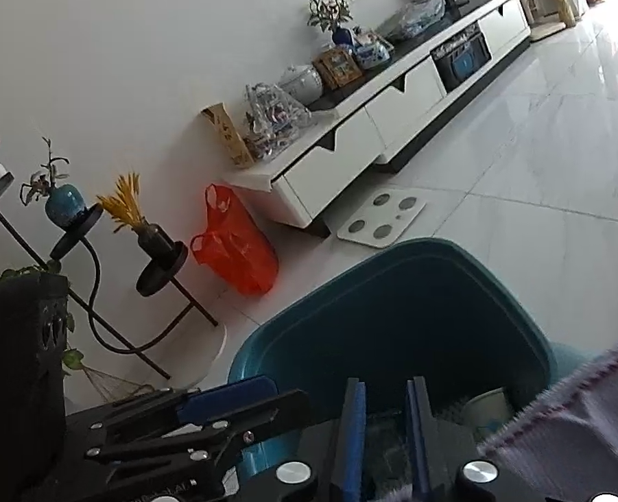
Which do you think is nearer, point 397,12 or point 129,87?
point 129,87

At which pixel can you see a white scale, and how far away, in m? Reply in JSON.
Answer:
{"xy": [384, 215], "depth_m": 1.546}

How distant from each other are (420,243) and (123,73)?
1475 mm

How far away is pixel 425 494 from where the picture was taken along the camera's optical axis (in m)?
0.07

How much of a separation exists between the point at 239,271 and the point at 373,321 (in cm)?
120.5

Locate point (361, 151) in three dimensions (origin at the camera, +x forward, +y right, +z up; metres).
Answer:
(1.609, 0.195, 0.388)

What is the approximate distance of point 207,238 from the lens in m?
1.48

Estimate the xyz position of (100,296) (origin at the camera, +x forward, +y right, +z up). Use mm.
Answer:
(1431, -785, -153)

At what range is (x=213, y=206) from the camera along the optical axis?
5.103 ft

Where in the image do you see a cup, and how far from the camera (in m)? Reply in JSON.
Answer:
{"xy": [487, 412], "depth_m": 0.294}

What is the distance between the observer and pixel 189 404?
21.4 cm

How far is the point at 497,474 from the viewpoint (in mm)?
69

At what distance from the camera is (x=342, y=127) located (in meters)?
1.54

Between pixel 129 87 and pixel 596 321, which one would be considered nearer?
pixel 596 321

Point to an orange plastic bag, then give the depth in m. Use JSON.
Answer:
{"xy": [233, 243], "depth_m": 1.484}

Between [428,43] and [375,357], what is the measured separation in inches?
68.60

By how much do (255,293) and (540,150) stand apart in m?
1.20

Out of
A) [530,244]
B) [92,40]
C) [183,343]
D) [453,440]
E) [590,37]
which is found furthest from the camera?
[590,37]

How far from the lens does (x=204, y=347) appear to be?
151.3 cm

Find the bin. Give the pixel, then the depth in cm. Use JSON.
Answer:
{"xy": [387, 304], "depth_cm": 33.1}

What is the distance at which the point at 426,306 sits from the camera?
1.055 feet

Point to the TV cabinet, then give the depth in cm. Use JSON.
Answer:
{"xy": [387, 105], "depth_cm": 163.0}
